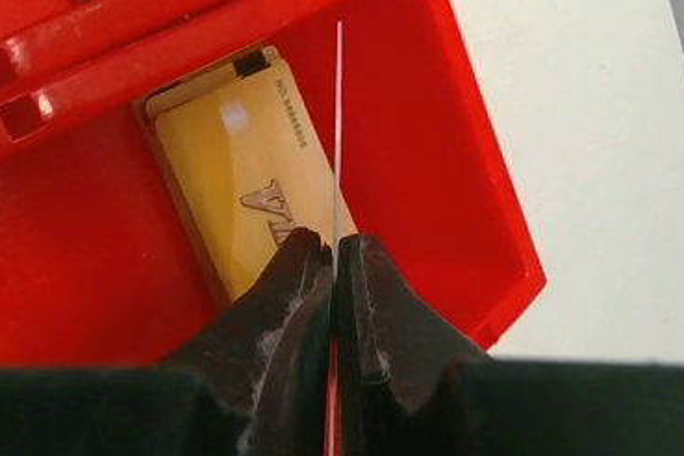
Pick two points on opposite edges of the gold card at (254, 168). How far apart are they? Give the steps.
True span ≈ 5.4 cm
Edges: (180, 201), (320, 141)
Apparent span = √((320 - 180)² + (201 - 141)²) = 152 px
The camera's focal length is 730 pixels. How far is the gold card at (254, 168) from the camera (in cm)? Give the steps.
Distance = focal length · true span / apparent span = 730 · 5.4 / 152 = 25.9 cm
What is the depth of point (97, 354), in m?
0.22
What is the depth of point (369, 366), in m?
0.08
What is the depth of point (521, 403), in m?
0.03
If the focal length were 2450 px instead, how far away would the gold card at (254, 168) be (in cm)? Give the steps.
Distance = focal length · true span / apparent span = 2450 · 5.4 / 152 = 87.0 cm
